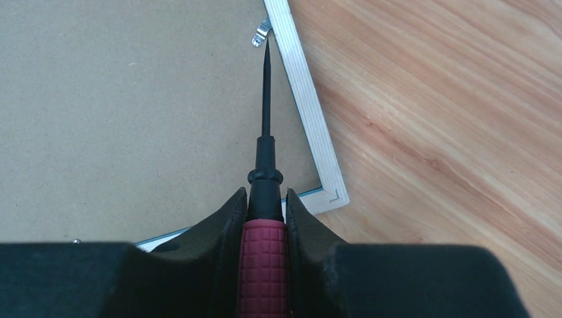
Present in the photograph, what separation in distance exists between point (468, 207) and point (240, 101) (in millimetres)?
182

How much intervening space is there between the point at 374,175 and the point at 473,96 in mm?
90

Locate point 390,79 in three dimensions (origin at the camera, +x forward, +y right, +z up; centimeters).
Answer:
(20.5, 8.1, 5.6)

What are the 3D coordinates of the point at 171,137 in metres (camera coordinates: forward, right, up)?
(0.210, -0.078, 0.015)

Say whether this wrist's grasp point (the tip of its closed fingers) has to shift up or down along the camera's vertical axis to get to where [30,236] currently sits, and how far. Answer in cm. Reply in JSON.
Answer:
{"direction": "down", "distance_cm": 4.3}

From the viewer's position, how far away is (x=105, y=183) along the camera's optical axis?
8.43 inches

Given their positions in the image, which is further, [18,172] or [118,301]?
[18,172]

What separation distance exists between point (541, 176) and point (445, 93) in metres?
0.09

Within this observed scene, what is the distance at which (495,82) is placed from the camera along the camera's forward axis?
20.0 centimetres

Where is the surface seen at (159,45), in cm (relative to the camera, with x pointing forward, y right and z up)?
(20.8, -8.7, 8.2)

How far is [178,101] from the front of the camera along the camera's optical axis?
0.684ft

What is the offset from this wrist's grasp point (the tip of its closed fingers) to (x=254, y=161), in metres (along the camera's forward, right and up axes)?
(0.058, -0.012, 0.016)

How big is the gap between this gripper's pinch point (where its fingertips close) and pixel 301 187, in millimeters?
61

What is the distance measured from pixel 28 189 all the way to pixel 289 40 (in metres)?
0.23

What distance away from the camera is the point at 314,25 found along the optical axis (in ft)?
0.68

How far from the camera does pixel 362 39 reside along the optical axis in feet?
0.67

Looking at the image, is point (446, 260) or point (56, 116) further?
point (56, 116)

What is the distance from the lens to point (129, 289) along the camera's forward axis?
0.04m

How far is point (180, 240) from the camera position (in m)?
0.08

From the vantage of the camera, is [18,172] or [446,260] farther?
[18,172]

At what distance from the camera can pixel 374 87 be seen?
206 mm

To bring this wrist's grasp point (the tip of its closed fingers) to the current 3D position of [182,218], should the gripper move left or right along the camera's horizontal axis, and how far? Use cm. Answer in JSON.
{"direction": "left", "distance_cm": 6.5}

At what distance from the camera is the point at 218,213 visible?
10.6 centimetres

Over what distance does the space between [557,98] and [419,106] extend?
9.3 centimetres

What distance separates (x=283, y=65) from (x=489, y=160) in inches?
6.36
